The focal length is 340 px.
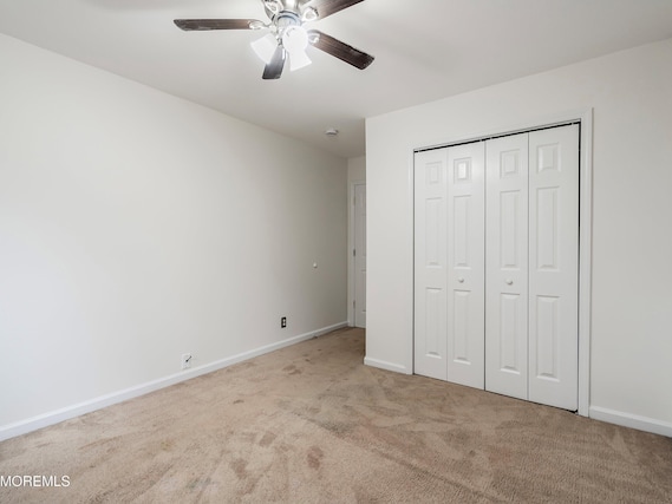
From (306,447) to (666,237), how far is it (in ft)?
8.31

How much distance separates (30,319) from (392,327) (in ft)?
9.05

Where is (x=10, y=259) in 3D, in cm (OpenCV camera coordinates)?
(-202, 4, 210)

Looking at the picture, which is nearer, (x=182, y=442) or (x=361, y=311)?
(x=182, y=442)

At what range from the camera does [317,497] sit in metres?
1.62

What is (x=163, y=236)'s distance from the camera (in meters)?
2.89

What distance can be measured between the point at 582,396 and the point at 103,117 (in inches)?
156

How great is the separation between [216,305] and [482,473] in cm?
252

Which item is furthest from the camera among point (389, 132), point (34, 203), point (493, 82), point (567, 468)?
point (389, 132)

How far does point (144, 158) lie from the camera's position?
2.76m

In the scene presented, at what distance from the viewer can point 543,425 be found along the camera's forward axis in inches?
89.8

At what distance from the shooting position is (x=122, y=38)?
83.7 inches

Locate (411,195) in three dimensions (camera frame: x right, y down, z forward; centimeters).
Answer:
(69, -52, 316)

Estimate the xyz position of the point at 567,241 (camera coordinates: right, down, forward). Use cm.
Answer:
(165, -8, 248)

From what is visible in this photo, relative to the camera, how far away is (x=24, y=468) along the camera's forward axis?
182 centimetres

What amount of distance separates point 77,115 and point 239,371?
2.43 m

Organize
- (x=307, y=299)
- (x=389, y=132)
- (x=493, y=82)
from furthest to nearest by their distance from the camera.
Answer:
(x=307, y=299), (x=389, y=132), (x=493, y=82)

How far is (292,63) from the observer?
6.01 ft

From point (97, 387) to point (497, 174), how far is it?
3438 millimetres

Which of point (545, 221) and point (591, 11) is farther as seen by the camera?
point (545, 221)

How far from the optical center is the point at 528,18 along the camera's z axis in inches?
76.6

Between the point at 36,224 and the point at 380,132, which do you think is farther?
the point at 380,132

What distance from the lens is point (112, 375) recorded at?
2573 millimetres
